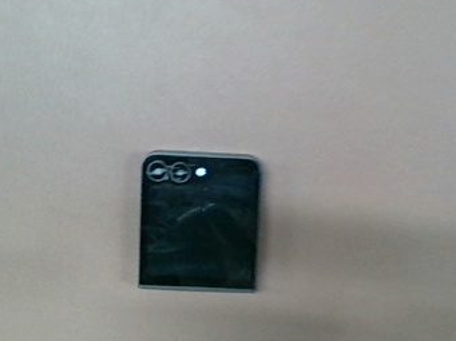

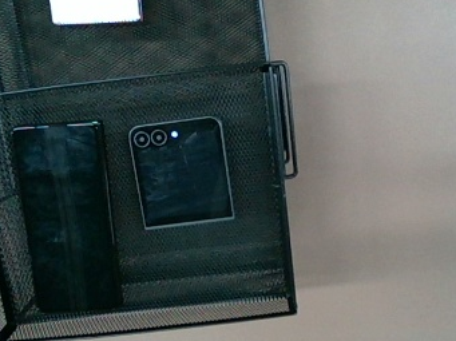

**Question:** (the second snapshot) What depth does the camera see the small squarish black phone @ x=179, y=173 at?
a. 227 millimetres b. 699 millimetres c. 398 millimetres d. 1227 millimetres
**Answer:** c

